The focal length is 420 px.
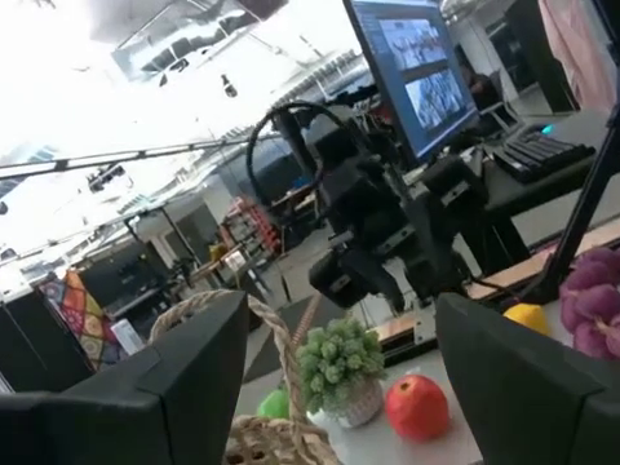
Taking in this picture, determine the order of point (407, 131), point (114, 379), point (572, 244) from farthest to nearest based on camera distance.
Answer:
1. point (407, 131)
2. point (572, 244)
3. point (114, 379)

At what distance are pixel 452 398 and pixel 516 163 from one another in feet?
2.357

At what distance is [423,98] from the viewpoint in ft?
3.561

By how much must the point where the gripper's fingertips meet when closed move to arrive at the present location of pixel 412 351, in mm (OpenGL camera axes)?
(162, -179, -588)

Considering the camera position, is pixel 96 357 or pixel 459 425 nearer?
pixel 459 425

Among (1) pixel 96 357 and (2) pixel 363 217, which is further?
(1) pixel 96 357

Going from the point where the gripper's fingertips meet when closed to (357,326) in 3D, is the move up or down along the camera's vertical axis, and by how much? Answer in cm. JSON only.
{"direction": "down", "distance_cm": 12.1}

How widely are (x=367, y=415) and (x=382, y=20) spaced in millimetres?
874

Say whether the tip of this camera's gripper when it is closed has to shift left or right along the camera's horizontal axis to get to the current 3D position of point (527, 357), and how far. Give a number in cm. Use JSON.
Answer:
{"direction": "right", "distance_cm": 2.7}

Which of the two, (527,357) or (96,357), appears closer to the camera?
(527,357)

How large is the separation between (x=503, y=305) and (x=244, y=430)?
0.483 meters

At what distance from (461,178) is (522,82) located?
5.073 meters

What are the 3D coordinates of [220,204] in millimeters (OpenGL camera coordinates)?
(-1155, 356, -5387)

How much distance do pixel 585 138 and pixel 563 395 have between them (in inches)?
43.70

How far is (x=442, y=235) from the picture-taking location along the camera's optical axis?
37.6 centimetres

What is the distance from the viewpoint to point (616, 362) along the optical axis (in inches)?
17.13

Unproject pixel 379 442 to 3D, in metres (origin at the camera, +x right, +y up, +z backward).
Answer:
(0.092, -0.279, -0.551)

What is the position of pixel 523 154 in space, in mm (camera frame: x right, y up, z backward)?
(560, 204, -1097)

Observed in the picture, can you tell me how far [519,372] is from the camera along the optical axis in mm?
71

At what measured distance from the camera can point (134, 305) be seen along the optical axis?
4.037 meters

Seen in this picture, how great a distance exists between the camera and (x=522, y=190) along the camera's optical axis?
0.968 meters

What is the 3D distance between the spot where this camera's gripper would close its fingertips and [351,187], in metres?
0.284

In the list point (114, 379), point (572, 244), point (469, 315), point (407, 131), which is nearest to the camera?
point (114, 379)

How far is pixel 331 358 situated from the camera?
583mm

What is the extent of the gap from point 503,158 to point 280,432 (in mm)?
1085

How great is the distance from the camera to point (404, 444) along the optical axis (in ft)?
1.704

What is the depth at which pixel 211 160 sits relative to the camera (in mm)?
5368
